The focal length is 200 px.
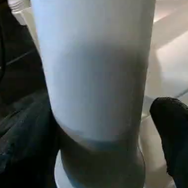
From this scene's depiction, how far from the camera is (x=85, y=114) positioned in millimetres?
74

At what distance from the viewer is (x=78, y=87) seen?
69mm

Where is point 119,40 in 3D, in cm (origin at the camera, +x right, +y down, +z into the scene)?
(0.8, -1.7, 6.1)

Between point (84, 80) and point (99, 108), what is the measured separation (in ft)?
0.040

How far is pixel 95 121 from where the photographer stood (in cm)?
7.5

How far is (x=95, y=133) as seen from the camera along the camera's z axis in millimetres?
78

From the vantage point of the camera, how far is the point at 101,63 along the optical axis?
0.209 ft

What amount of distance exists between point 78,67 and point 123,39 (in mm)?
17

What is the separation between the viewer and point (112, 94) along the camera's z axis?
0.230 ft

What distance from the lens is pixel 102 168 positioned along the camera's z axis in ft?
0.291

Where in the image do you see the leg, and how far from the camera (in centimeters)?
(95, 58), 6.3 centimeters

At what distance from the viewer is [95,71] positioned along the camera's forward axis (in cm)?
6.5

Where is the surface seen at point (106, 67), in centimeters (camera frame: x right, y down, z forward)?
(0.4, -0.9, 6.5)

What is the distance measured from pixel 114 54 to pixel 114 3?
0.050 ft
